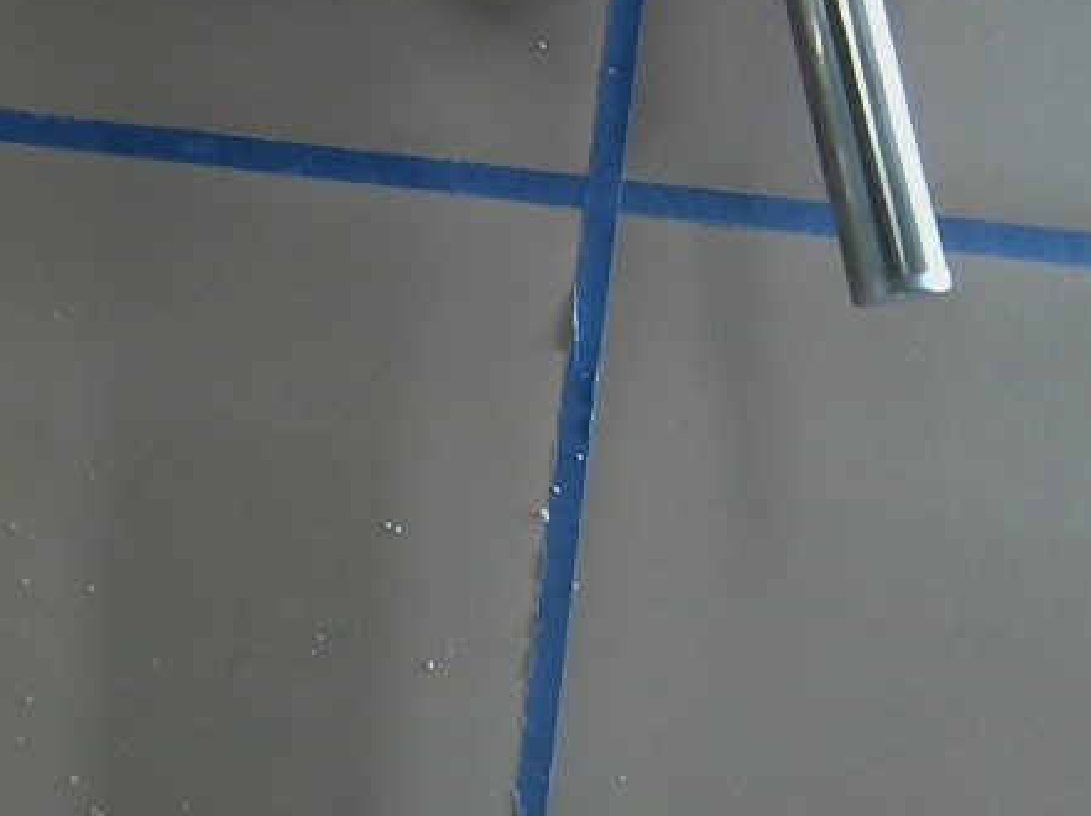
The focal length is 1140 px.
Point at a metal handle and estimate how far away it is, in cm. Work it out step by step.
Location: (891, 243)
Endpoints: (804, 81), (895, 60)
Apparent size = sqrt((895 - 804)^2 + (81 - 60)^2) = 93 px
True size ≈ 1.8 cm
Depth = focal length * true size / apparent size = 1140 * 1.8 / 93 = 22.1 cm
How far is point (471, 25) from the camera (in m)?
0.336
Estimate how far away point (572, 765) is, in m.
0.335
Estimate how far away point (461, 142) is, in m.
0.336
